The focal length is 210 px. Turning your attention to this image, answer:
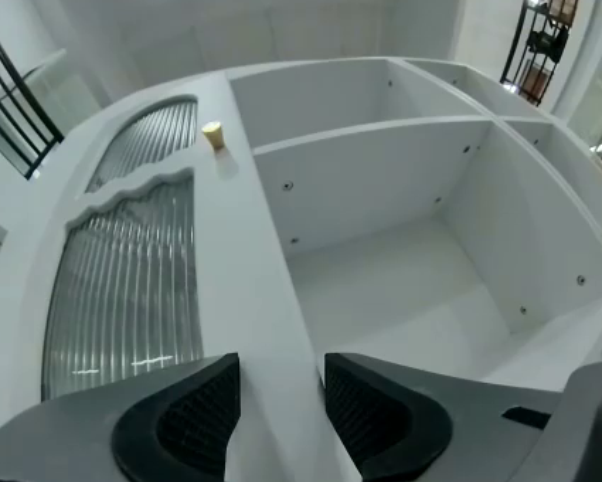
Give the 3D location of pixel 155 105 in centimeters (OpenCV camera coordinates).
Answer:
(-27.8, -27.2, 32.5)

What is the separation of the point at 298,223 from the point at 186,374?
0.934ft

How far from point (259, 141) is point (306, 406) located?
548 mm

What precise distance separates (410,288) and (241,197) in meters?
0.345

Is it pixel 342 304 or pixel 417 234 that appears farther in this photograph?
pixel 417 234

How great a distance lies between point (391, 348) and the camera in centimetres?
31.8

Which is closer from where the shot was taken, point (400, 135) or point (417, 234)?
point (400, 135)

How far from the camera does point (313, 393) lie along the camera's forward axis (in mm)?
92

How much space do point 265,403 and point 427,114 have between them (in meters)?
0.551

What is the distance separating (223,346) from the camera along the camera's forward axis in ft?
0.331

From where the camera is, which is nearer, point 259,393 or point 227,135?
point 259,393

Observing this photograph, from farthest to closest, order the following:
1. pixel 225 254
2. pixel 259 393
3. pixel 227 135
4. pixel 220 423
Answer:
pixel 227 135, pixel 225 254, pixel 259 393, pixel 220 423

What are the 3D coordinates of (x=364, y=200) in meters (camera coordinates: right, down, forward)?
(0.104, -0.066, 0.342)

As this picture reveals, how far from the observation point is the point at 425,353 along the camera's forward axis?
0.308 m

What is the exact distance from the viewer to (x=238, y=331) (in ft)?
0.342

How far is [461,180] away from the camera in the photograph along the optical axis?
372 millimetres

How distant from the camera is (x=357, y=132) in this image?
0.233 metres

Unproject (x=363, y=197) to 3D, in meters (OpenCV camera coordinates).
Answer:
(0.099, -0.068, 0.334)

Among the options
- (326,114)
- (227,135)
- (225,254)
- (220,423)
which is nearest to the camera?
(220,423)

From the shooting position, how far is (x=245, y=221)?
0.481ft

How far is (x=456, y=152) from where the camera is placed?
1.012ft

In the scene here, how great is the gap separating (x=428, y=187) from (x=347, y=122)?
0.999ft

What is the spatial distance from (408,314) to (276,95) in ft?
1.719
